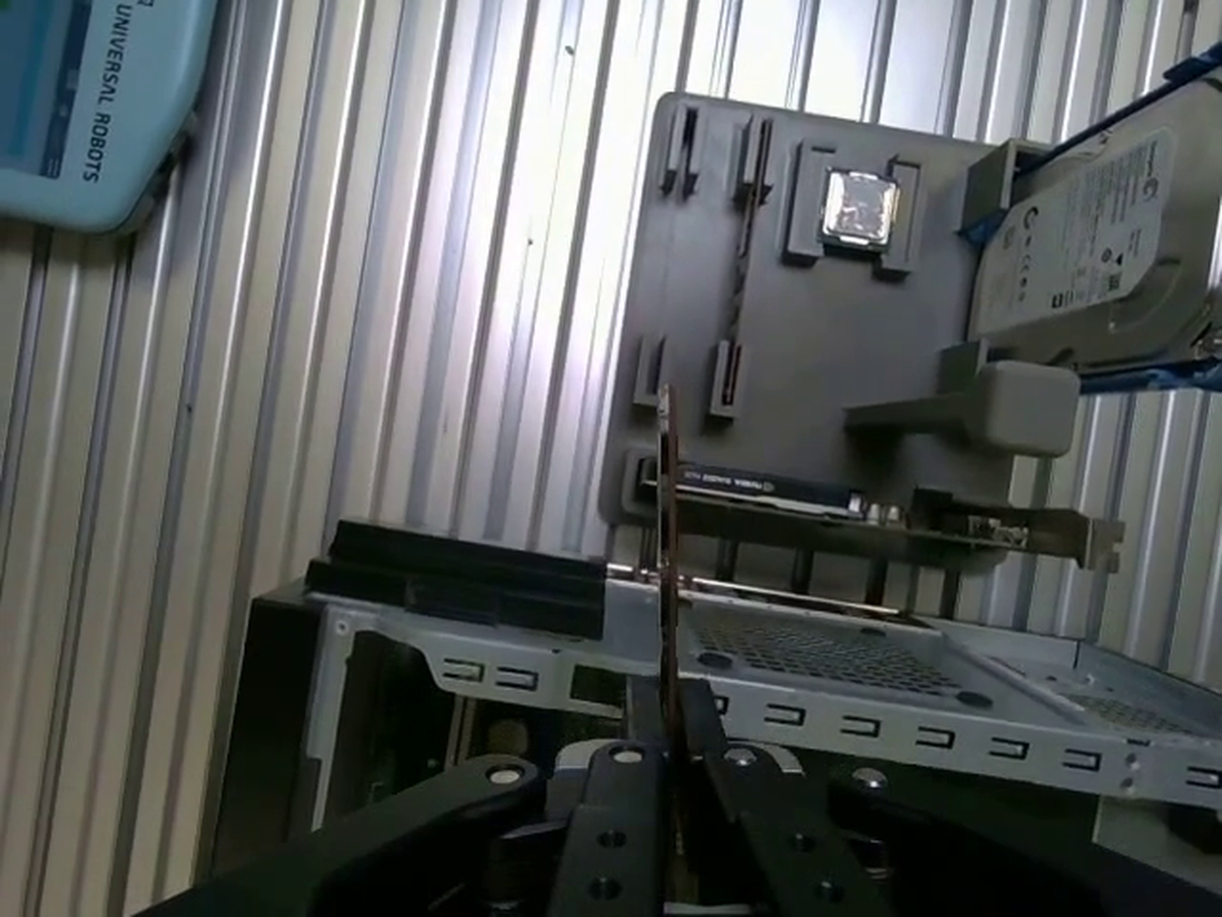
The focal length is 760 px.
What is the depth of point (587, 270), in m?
0.377
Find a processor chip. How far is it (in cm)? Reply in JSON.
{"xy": [860, 205], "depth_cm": 36.2}
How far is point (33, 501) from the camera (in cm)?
36.9
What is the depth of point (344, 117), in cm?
37.0
